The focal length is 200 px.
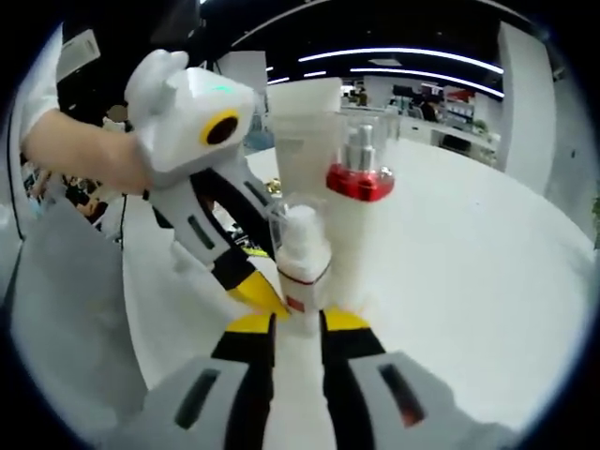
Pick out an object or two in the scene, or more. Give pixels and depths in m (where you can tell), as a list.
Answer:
- white tube [300, 123]: 0.119 m
- white round table [469, 273]
- red-collared bottle [361, 188]: 0.101 m

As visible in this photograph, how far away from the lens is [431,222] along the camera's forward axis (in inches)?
10.47

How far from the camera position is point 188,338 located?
0.482ft

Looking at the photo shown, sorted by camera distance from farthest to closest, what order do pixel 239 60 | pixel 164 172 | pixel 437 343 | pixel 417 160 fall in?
pixel 239 60 → pixel 417 160 → pixel 437 343 → pixel 164 172

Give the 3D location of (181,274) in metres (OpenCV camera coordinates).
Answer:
(-0.154, 0.067, 0.221)

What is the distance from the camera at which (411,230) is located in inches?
10.13

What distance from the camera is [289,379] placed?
0.393 ft

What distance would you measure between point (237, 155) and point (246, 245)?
0.14 meters

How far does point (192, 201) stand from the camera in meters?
0.12

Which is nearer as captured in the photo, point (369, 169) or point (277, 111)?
point (369, 169)

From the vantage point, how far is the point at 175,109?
0.235 feet

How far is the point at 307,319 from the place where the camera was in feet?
0.44

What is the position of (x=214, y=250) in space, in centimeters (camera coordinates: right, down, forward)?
(-5.3, 1.7, 11.7)

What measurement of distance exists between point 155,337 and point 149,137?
194 millimetres

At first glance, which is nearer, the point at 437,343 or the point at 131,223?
the point at 437,343

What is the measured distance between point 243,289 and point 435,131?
2370 millimetres

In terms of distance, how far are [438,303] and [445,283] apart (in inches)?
1.27

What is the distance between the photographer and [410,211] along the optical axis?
297mm
